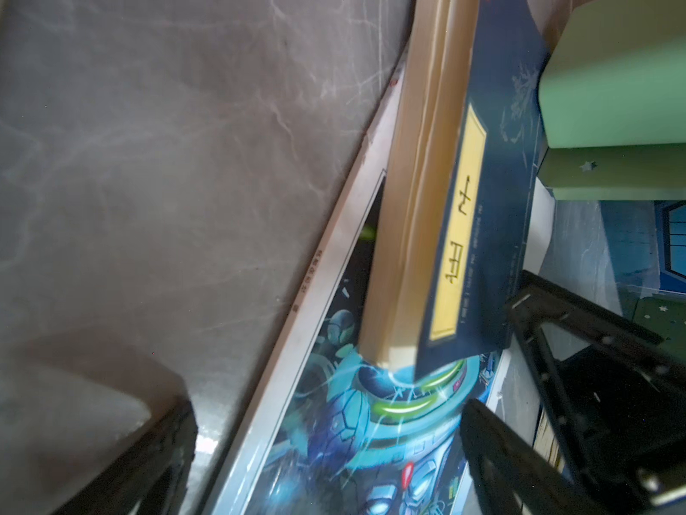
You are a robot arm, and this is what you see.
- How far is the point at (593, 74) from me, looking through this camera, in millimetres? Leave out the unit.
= 166
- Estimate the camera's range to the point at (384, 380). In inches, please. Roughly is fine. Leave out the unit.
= 6
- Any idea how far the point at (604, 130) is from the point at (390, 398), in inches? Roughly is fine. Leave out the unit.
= 8
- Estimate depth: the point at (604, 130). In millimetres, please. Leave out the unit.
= 182
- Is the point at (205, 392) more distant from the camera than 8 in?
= No.
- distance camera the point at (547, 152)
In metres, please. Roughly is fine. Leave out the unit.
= 0.23
